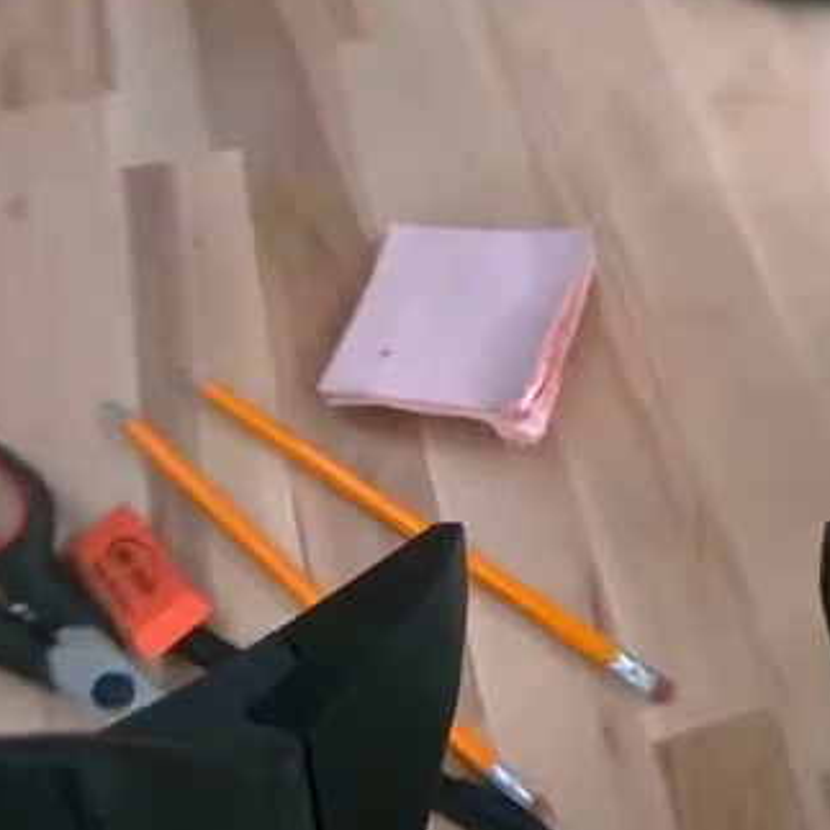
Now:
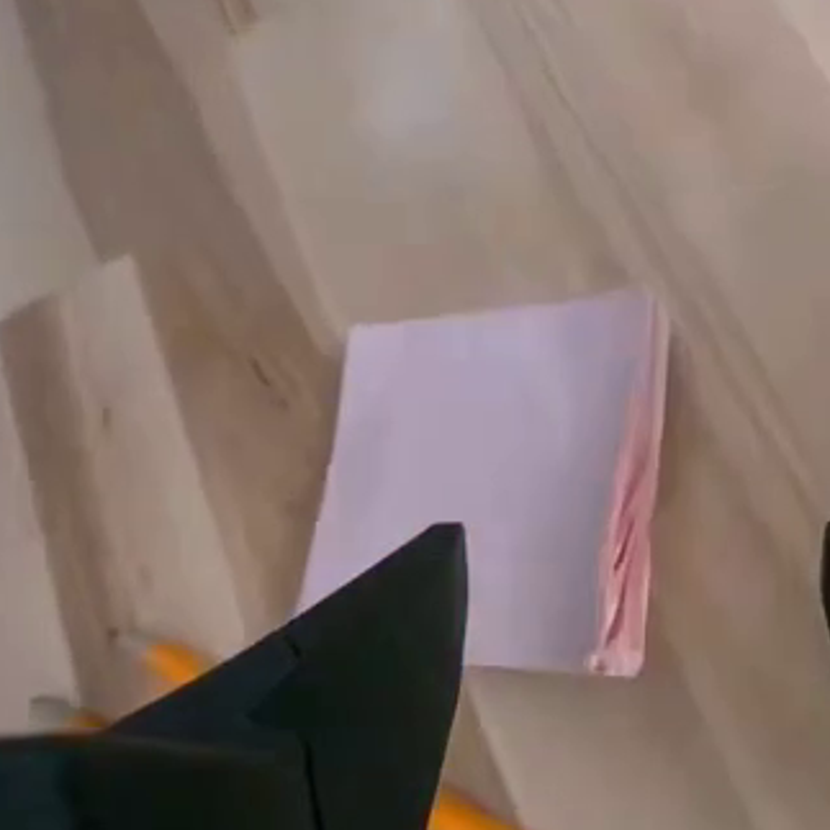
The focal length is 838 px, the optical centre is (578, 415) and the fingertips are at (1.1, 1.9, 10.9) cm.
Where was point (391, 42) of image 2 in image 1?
[450, 73]
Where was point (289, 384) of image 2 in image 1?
[338, 249]
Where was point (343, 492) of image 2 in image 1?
[366, 319]
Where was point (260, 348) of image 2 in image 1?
[322, 224]
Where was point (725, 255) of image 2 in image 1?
[634, 237]
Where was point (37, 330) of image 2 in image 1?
[158, 181]
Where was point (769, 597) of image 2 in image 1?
[628, 429]
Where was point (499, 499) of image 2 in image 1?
[471, 335]
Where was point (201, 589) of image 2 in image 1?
[250, 360]
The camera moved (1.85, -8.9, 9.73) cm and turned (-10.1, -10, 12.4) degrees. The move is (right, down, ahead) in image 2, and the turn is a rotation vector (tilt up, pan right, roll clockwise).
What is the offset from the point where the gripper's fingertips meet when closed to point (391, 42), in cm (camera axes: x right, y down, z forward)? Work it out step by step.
In image 1: (450, 73)
Lens distortion: small
Corrected for the turn = (450, 73) rotated by (10.1, 10, -12.4) degrees = (500, -81)
Shift in y = -81 − 42 = -123 px
Pixels from centre = -81 − 415 = -496 px
Depth = (focal length × move down − pixels from centre × move ahead) ÷ shift = (838 × (-8.9) − (-496) × 9.73) ÷ (-123) = (-7458.2 − (-4826.08)) ÷ (-123) = -2632.12 ÷ (-123) = 21.4 cm
Right of the camera = (x − centre x) × depth ÷ focal length = (391 − 578) × 21.4 ÷ 838 = -4.8 cm
Down from the camera = (y − centre y) × depth ÷ focal length = (42 − 415) × 21.4 ÷ 838 = -9.5 cm
From the fingertips = (right, down, depth) − fingertips = (-4.8, -9.5, 21.4) − (1.1, 1.9, 10.9) = (-5.9, -11.4, 10.5) cm
Between the fingers? no
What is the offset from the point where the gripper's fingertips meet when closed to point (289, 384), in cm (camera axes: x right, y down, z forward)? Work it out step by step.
In image 1: (338, 249)
Lens distortion: small
Corrected for the turn = (338, 249) rotated by (10.1, 10, -12.4) degrees = (436, 140)
Shift in y = 140 − 384 = -244 px
Pixels from centre = 140 − 415 = -275 px
Depth = (focal length × move down − pixels from centre × move ahead) ÷ shift = (838 × (-8.9) − (-275) × 9.73) ÷ (-244) = (-7458.2 − (-2675.75)) ÷ (-244) = -4782.45 ÷ (-244) = 19.6 cm
Right of the camera = (x − centre x) × depth ÷ focal length = (289 − 578) × 19.6 ÷ 838 = -6.8 cm
Down from the camera = (y − centre y) × depth ÷ focal length = (384 − 415) × 19.6 ÷ 838 = -0.7 cm
From the fingertips = (right, down, depth) − fingertips = (-6.8, -0.7, 19.6) − (1.1, 1.9, 10.9) = (-7.9, -2.6, 8.7) cm
Between the fingers? no
